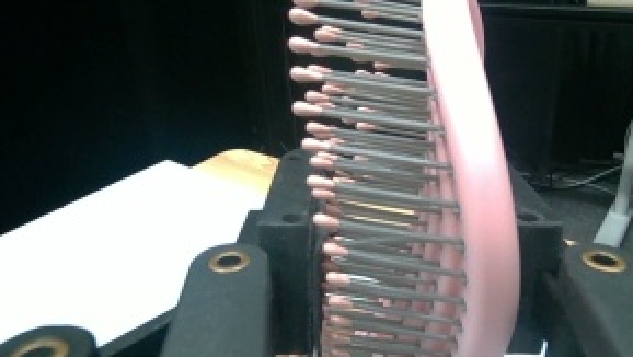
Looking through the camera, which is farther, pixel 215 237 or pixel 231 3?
pixel 231 3

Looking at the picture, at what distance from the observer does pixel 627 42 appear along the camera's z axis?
138.2 cm

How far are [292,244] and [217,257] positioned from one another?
12 mm

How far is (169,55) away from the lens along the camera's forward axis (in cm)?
128.1

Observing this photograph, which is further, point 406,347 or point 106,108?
point 106,108

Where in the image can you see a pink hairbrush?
[461, 220]

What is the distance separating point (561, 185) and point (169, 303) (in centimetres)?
172.3

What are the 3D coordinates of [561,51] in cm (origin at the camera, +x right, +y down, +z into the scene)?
(75.5, -39.0, 139.1)

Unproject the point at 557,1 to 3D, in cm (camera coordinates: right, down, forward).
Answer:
(67.7, -49.8, 126.2)

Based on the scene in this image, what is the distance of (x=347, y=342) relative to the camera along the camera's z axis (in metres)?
0.087

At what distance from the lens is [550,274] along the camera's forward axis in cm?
7.4

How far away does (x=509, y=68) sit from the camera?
5.103 feet

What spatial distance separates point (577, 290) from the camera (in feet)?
0.210

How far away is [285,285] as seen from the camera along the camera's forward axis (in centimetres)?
8.0

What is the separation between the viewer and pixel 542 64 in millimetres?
1454

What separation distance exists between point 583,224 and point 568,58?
0.560m

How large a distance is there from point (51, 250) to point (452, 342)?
16.88 inches

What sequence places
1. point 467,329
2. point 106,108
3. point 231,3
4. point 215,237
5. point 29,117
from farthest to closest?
point 231,3 > point 106,108 > point 29,117 > point 215,237 > point 467,329
